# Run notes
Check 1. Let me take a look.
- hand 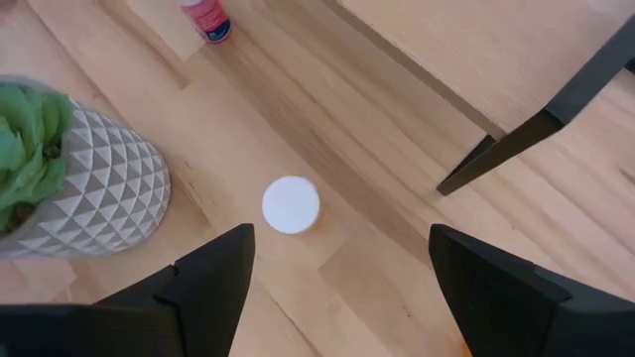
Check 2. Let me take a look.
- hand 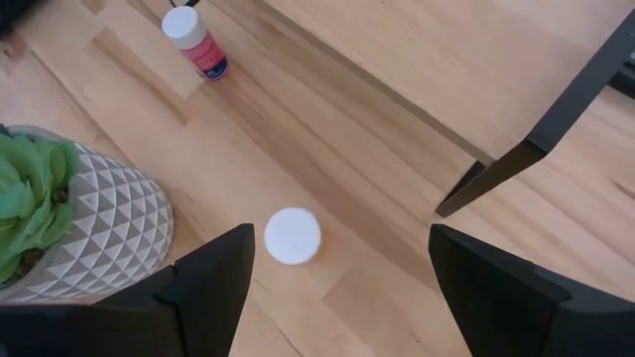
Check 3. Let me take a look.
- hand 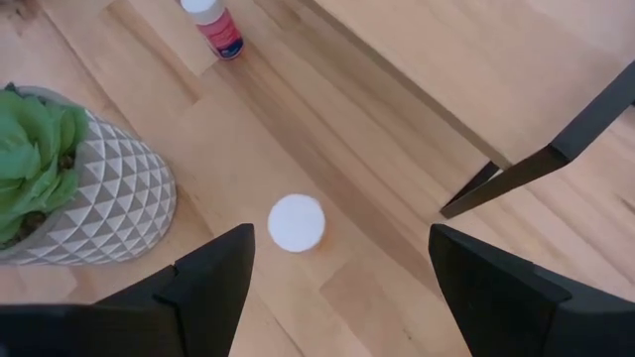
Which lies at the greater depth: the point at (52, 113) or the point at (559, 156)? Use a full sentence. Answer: Of the two, the point at (52, 113) and the point at (559, 156), the farther is the point at (52, 113).
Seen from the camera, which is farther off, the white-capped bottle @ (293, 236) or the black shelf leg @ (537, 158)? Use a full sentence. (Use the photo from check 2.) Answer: Between the white-capped bottle @ (293, 236) and the black shelf leg @ (537, 158), the object deeper in the scene is the white-capped bottle.
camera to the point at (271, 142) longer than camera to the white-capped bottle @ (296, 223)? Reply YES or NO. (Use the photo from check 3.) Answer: YES
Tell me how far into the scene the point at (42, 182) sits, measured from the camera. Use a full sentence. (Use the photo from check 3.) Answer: The camera sees the point at (42, 182) at a depth of 7.4 inches.
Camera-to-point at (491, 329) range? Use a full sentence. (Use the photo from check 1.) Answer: The camera is separated from the point at (491, 329) by 3.0 inches.
